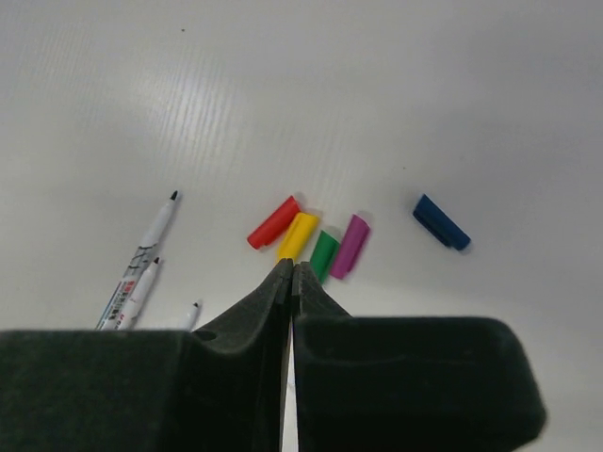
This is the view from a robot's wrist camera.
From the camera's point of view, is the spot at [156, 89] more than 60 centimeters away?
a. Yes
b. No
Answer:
b
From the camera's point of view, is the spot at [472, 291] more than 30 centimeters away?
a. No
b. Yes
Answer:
a
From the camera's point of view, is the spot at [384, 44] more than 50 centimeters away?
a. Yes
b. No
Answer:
b
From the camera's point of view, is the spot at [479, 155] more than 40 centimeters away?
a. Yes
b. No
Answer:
b
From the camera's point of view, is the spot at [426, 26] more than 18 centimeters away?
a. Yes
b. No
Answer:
a
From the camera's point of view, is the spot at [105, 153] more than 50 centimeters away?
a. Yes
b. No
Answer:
b
